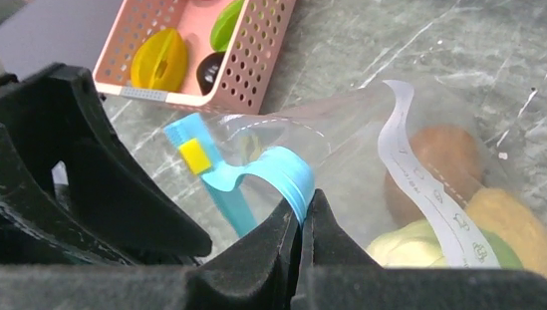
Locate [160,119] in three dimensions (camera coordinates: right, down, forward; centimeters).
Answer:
(-14.5, -4.8, 58.7)

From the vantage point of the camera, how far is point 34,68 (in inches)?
25.61

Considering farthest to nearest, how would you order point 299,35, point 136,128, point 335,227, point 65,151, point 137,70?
point 136,128, point 137,70, point 299,35, point 65,151, point 335,227

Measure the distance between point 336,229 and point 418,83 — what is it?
32.8 cm

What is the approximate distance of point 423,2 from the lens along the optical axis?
41.8cm

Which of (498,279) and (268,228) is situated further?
(268,228)

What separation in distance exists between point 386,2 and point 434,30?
0.226 ft

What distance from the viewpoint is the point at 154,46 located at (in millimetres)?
560

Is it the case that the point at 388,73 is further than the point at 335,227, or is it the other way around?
the point at 388,73

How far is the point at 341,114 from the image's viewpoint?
0.439 meters

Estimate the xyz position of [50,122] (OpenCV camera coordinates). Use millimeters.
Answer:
(-107, -16, 222)

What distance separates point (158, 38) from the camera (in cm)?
56.4

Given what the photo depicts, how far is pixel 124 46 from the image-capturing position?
1.854 ft

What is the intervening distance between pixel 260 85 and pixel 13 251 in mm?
327

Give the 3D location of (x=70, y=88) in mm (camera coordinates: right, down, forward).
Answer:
(-96, -32, 217)

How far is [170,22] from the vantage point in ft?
1.992

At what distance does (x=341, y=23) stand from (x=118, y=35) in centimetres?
28.1

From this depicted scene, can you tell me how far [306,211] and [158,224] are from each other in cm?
15.0

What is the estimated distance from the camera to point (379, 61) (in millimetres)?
427

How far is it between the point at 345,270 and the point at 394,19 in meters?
0.441

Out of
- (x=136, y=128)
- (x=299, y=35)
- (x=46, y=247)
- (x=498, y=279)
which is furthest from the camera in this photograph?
(x=136, y=128)

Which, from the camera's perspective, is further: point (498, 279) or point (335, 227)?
point (335, 227)

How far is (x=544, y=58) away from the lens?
338mm
